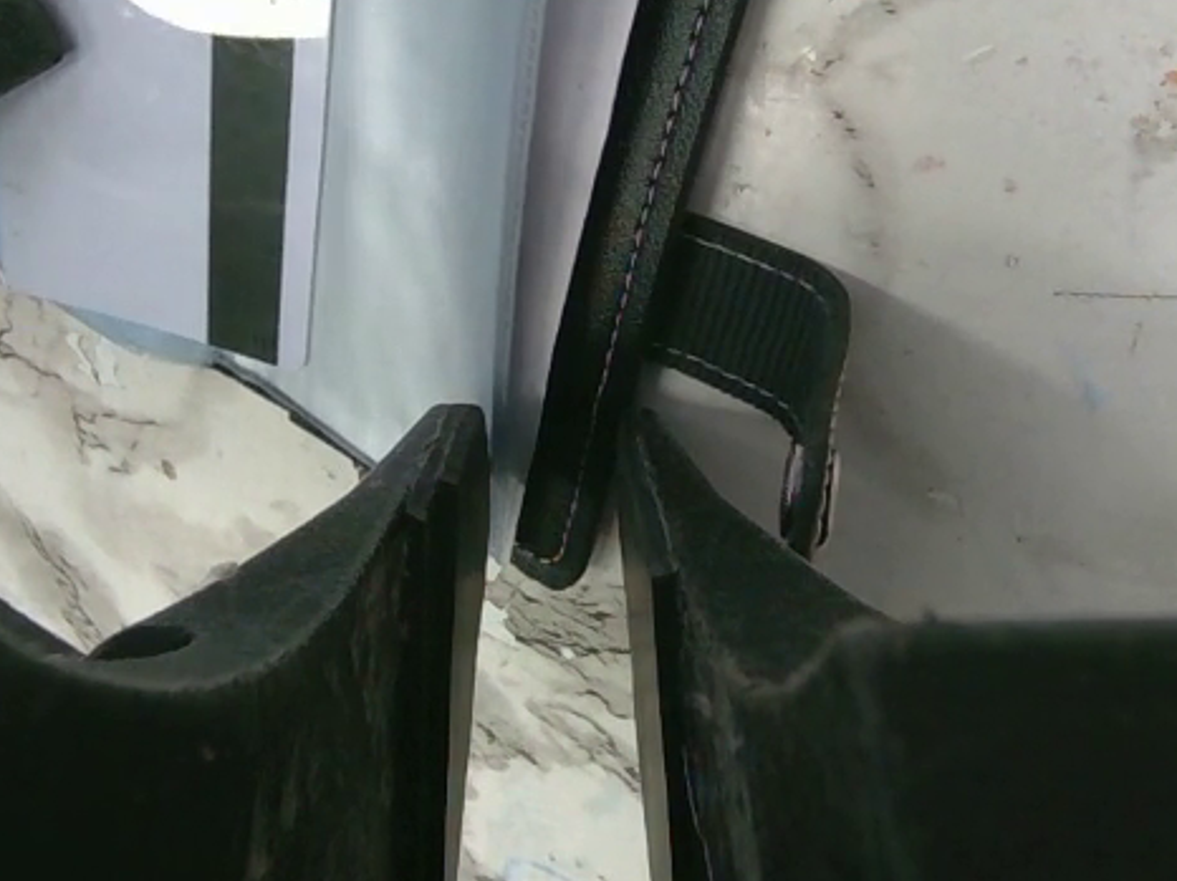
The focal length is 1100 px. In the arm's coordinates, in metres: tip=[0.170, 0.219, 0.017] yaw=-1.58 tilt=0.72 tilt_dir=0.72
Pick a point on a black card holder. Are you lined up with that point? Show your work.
Black card holder: pixel (698, 299)
Going straight down, the gripper lands at: (562, 421)
Gap right in the image ≈ 0.019 m
Gap up in the image ≈ 0.021 m
Image right, in the arm's axes = (cos(yaw), sin(yaw)) = (cos(-1.58), sin(-1.58)) = (-0.009, -1.000)
Image up, in the arm's axes = (-sin(yaw), cos(yaw)) = (1.000, -0.009)
Move = gap right × image right + gap up × image up = 0.019 × (-0.009, -1.000) + 0.021 × (1.000, -0.009) = (0.021, -0.019) m
Goal = tip + move = (0.170, 0.219) + (0.021, -0.019) = (0.191, 0.200) m
Length of the move = √(0.021² + (-0.019)²) = 0.028 m
Lined up (within 0.02 m)? 0.028 ≥ 0.02, so no
